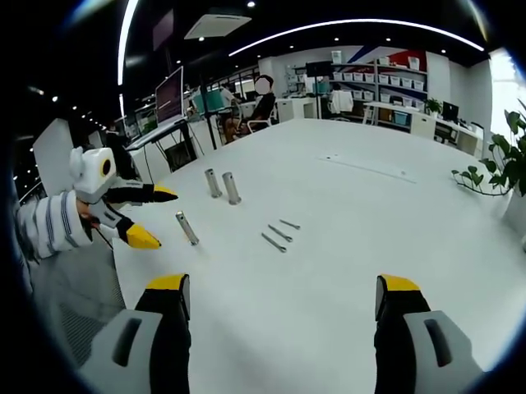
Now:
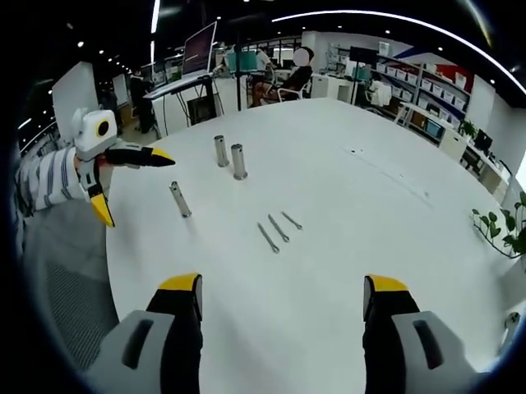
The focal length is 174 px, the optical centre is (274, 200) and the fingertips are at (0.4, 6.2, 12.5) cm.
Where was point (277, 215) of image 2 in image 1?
[276, 223]
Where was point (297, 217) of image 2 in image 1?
[294, 221]
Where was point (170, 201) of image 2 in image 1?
[177, 232]
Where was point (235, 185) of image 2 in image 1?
[232, 209]
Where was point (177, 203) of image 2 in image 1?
[184, 231]
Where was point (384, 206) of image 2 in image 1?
[369, 194]
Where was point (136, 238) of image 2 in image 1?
[151, 268]
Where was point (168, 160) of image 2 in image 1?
[170, 195]
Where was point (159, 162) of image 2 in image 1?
[162, 198]
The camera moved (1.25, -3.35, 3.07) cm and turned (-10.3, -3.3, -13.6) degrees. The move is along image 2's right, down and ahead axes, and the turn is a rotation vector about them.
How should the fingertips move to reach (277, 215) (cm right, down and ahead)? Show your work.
Same point in image 1: (276, 223)
Lens distortion: small
Without the rotation = (276, 223) rotated by (10.3, 3.3, 13.6) degrees = (284, 193)
Parallax in y = 193 - 215 = -22 px
Pixels from centre = 193 - 200 = -7 px
Depth = (focal length * move down - pixels from centre * move ahead) / parallax = (174 * (-3.35) - (-7) * 3.07) / (-22) = (-582.9 - (-21.49)) / (-22) = -561.41 / (-22) = 25.5 cm
Right of the camera = (x - centre x) * depth / focal length = (277 - 274) * 25.5 / 174 = 0.4 cm
Down from the camera = (y - centre y) * depth / focal length = (215 - 200) * 25.5 / 174 = 2.2 cm
Offset = (right, down, depth) - fingertips = (0.4, 2.2, 25.5) - (0.4, 6.2, 12.5) = (0.0, -4.0, 13.0) cm
If I closed now, would that point be between the fingertips? no
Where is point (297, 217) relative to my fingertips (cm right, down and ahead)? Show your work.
Same point in image 1: (294, 221)
Lens distortion: small
Without the rotation = (294, 221) rotated by (10.3, 3.3, 13.6) degrees = (302, 195)
Parallax in y = 195 - 217 = -22 px
Pixels from centre = 195 - 200 = -5 px
Depth = (focal length * move down - pixels from centre * move ahead) / parallax = (174 * (-3.35) - (-5) * 3.07) / (-22) = (-582.9 - (-15.35)) / (-22) = -567.55 / (-22) = 25.8 cm
Right of the camera: about 3.6 cm
Down from the camera: about 2.6 cm
Offset = (right, down, depth) - fingertips = (3.6, 2.6, 25.8) - (0.4, 6.2, 12.5) = (3.2, -3.6, 13.3) cm
If I closed now, would that point be between the fingertips? no
